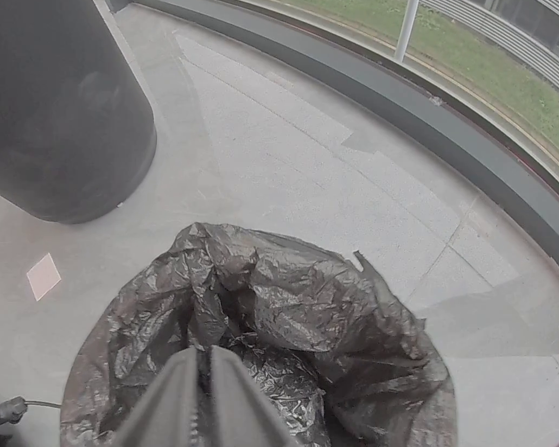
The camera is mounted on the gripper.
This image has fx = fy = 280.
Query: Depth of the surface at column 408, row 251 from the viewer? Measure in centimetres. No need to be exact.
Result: about 41 centimetres
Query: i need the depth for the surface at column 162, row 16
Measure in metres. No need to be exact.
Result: about 0.68 metres
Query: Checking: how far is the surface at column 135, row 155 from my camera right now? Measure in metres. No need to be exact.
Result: about 0.40 metres
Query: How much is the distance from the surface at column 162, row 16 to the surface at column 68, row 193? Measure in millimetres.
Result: about 690 millimetres
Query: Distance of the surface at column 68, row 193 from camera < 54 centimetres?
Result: yep
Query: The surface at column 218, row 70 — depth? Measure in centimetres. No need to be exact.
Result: about 56 centimetres
